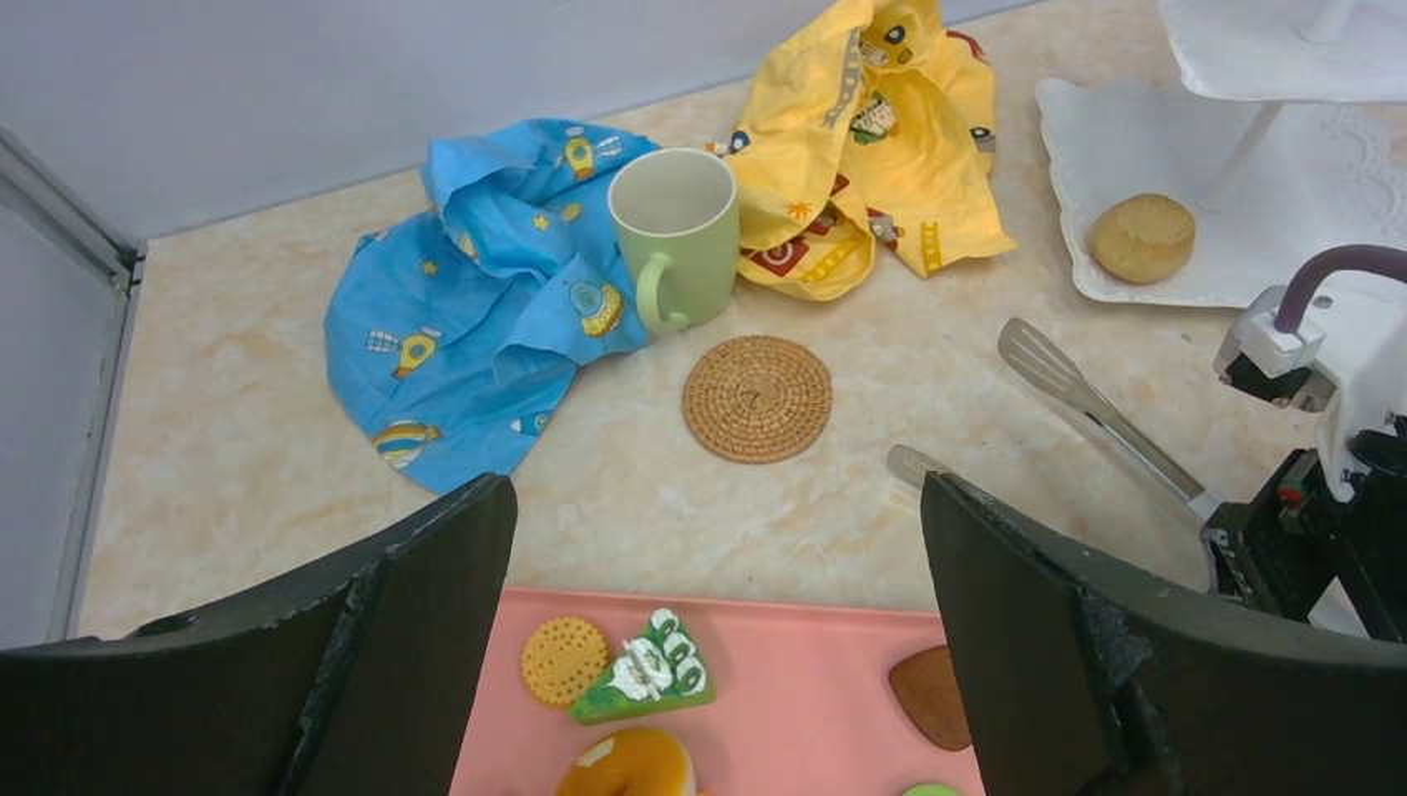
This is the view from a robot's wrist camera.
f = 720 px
Tell me the width of the round woven brown coaster in the real world.

Approx. 9.8 cm.

Who's closer to the camera, the round woven brown coaster or the little toy pastries?

The little toy pastries.

Estimate the camera's range to the flat pink plastic tray.

Approx. 37.8 cm.

Roughly how far is the round woven brown coaster located at (759, 398) from the flat pink plastic tray located at (782, 680) in the actual scene?

Approx. 17.7 cm.

